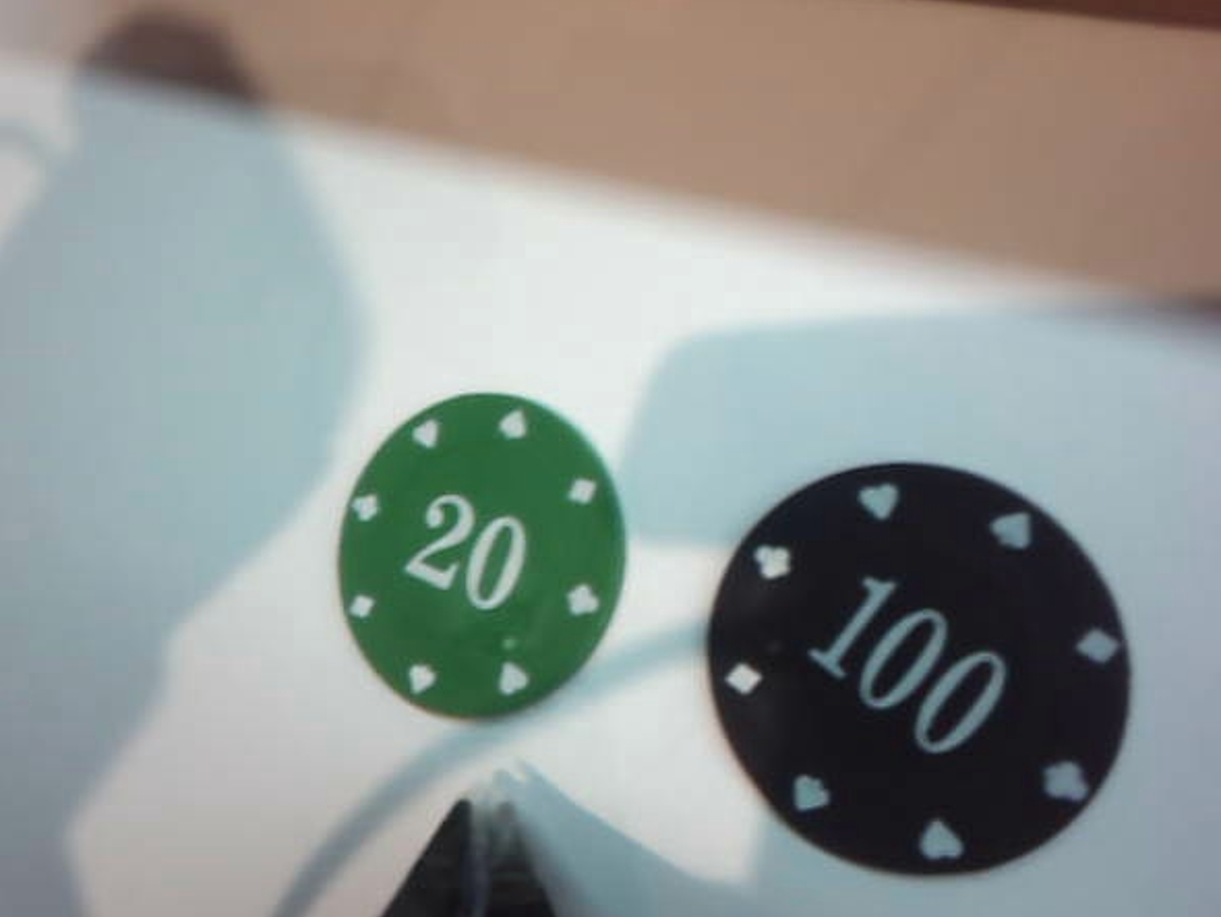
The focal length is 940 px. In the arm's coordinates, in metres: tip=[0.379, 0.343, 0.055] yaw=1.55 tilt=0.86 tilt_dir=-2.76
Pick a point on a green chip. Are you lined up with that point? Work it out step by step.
Green chip: at (481, 553)
Where the gripper would land if lowered vertically: (535, 789)
Gap right in the image ≈ -0.008 m
Gap up in the image ≈ 0.027 m
Image right, in the arm's axes = (cos(yaw), sin(yaw)) = (cos(1.55), sin(1.55)) = (0.021, 1.000)
Image up, in the arm's axes = (-sin(yaw), cos(yaw)) = (-1.000, 0.021)
Move = gap right × image right + gap up × image up = -0.008 × (0.021, 1.000) + 0.027 × (-1.000, 0.021) = (-0.027, -0.007) m
New position = tip + move = (0.379, 0.343) + (-0.027, -0.007) = (0.352, 0.336) m
Length of the move = √((-0.027)² + (-0.007)²) = 0.028 m
Lined up (within 0.02 m)? 0.028 ≥ 0.02, so no
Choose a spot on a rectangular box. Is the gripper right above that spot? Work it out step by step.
Rectangular box: at (725, 90)
Where the gripper would land if lowered vertically: (535, 789)
Gap right in the image ≈ 0.023 m
Gap up in the image ≈ 0.080 m
Image right, in the arm's axes = (cos(yaw), sin(yaw)) = (cos(1.55), sin(1.55)) = (0.021, 1.000)
Image up, in the arm's axes = (-sin(yaw), cos(yaw)) = (-1.000, 0.021)
Move = gap right × image right + gap up × image up = 0.023 × (0.021, 1.000) + 0.080 × (-1.000, 0.021) = (-0.080, 0.025) m
New position = tip + move = (0.379, 0.343) + (-0.080, 0.025) = (0.299, 0.368) m
Length of the move = √((-0.080)² + 0.025²) = 0.084 m
Lined up (within 0.02 m)? 0.084 ≥ 0.02, so no
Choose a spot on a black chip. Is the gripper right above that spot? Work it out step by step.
Black chip: at (915, 661)
Where the gripper would land if lowered vertically: (535, 789)
Gap right in the image ≈ 0.041 m
Gap up in the image ≈ 0.016 m
Image right, in the arm's axes = (cos(yaw), sin(yaw)) = (cos(1.55), sin(1.55)) = (0.021, 1.000)
Image up, in the arm's axes = (-sin(yaw), cos(yaw)) = (-1.000, 0.021)
Move = gap right × image right + gap up × image up = 0.041 × (0.021, 1.000) + 0.016 × (-1.000, 0.021) = (-0.015, 0.041) m
New position = tip + move = (0.379, 0.343) + (-0.015, 0.041) = (0.364, 0.384) m
Length of the move = √((-0.015)² + 0.041²) = 0.044 m
Lined up (within 0.02 m)? 0.044 ≥ 0.02, so no
